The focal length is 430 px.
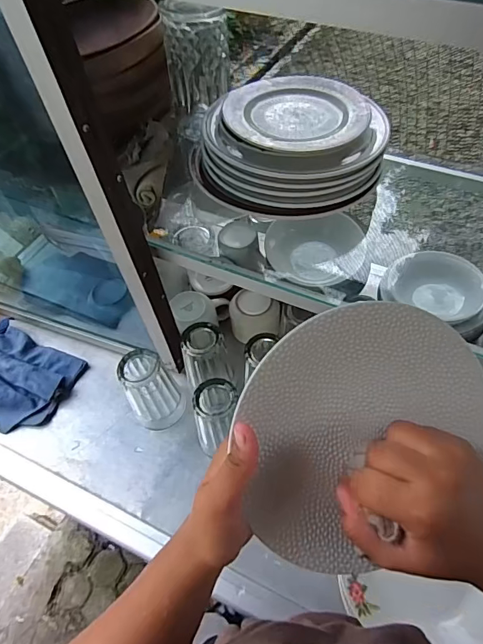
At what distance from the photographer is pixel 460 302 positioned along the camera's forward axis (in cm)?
64.0

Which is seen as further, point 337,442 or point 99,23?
point 99,23

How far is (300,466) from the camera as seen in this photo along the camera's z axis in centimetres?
32.2

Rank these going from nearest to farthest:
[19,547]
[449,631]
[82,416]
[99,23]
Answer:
1. [449,631]
2. [99,23]
3. [82,416]
4. [19,547]

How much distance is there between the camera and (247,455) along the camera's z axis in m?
0.282

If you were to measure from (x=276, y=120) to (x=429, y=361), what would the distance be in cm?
33.6

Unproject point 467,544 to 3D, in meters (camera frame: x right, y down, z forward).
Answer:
(0.146, 0.143, 0.274)

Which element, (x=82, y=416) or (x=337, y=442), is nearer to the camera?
(x=337, y=442)

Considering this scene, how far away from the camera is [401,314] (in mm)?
304

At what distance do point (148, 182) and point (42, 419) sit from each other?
40.1 centimetres

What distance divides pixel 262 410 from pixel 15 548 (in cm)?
156.7

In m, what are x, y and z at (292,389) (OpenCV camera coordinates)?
(0.037, 0.047, 0.307)

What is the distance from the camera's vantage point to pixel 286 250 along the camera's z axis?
2.448 feet

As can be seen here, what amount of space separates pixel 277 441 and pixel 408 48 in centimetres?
55.7

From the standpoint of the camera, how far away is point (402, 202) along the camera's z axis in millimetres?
748

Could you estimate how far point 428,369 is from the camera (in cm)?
32.2

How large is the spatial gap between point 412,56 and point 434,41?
0.031 m

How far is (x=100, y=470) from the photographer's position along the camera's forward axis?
2.094 feet

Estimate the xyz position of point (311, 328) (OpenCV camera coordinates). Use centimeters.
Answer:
(4.8, 0.4, 29.3)

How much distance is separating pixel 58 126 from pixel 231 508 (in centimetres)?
32.2

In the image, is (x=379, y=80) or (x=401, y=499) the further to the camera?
(x=379, y=80)

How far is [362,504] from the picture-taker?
281 mm

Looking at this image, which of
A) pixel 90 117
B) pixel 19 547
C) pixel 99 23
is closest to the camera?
pixel 90 117
